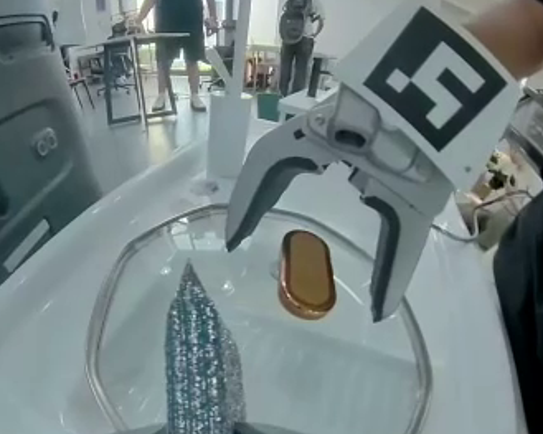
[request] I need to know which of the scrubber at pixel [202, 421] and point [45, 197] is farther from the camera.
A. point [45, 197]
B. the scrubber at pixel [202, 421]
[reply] A. point [45, 197]
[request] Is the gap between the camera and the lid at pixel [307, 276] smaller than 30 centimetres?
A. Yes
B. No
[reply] A. Yes
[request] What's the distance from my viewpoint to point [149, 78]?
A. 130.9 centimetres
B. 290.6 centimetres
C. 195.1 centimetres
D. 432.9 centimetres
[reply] B. 290.6 centimetres
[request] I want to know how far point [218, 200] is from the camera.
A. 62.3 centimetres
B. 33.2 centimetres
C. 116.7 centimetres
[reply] B. 33.2 centimetres
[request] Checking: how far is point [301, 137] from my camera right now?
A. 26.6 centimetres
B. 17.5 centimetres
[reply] B. 17.5 centimetres
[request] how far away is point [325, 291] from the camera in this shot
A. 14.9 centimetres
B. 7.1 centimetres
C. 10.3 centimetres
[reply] A. 14.9 centimetres
